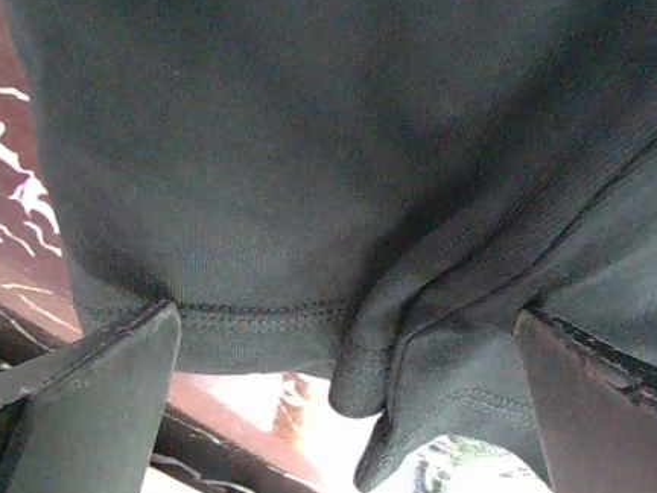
Camera-wise, the black t-shirt at (368, 99) or the spot at pixel (195, 277), which is closer? The black t-shirt at (368, 99).
Now find how far the black t-shirt at (368, 99) is from the spot at pixel (604, 335). (Unit: millimeters) 81 millimetres.
Tell me the distance between the camera and the spot at pixel (604, 335). (Unit: millimeters) 138 millimetres.
